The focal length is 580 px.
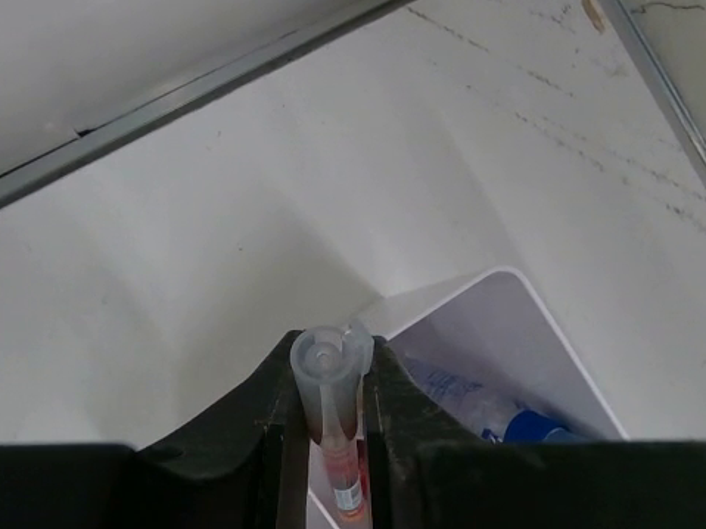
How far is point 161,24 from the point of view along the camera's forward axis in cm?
28.7

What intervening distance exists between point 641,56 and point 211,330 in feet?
1.110

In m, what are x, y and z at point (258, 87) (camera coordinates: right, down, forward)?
(-0.052, -0.097, 0.319)

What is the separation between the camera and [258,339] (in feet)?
0.991

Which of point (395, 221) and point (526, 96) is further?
point (526, 96)

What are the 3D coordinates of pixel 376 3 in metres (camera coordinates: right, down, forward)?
(0.015, -0.162, 0.361)

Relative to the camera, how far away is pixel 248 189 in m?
0.311

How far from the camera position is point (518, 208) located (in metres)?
0.351

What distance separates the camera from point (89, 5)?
0.246m

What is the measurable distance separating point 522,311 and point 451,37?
21.7cm

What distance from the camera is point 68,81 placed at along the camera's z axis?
0.945ft

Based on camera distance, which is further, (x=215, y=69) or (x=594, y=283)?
(x=594, y=283)

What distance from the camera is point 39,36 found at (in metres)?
0.246

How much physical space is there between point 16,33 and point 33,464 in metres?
0.258

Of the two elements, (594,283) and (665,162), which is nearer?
(594,283)

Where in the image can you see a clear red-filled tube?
(345, 475)

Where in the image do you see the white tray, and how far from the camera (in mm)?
[491,319], 222 mm

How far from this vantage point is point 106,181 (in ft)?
0.961

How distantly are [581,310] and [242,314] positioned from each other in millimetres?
206
